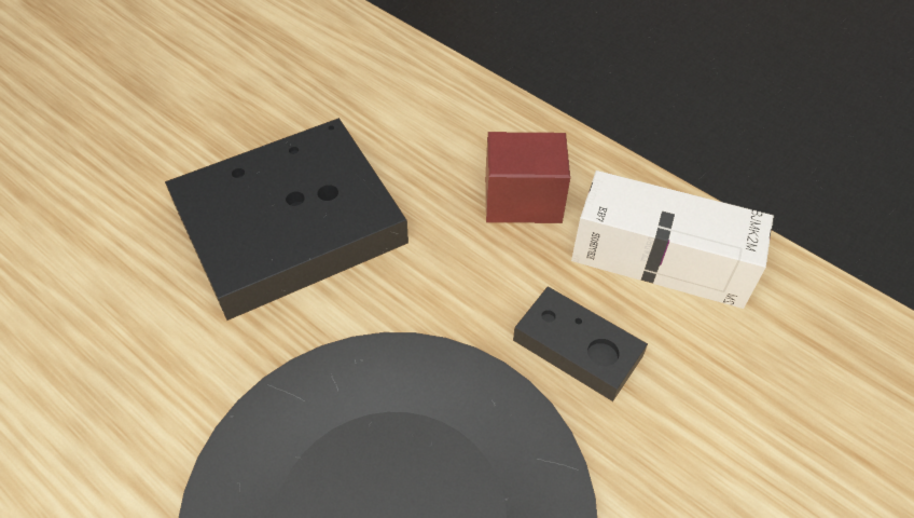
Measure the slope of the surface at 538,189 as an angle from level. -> Around 90 degrees.
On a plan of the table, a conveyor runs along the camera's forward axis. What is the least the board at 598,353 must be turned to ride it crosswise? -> Around 36 degrees.
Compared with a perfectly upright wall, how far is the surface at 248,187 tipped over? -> Around 90 degrees.
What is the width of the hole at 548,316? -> Around 0.9 cm.
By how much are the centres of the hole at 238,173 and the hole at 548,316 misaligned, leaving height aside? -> Around 23.5 cm.
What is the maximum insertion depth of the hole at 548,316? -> Around 0.5 cm.
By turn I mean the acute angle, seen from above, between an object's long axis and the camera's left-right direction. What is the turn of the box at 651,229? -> Around 19 degrees.
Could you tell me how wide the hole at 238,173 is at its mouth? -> Around 0.9 cm.
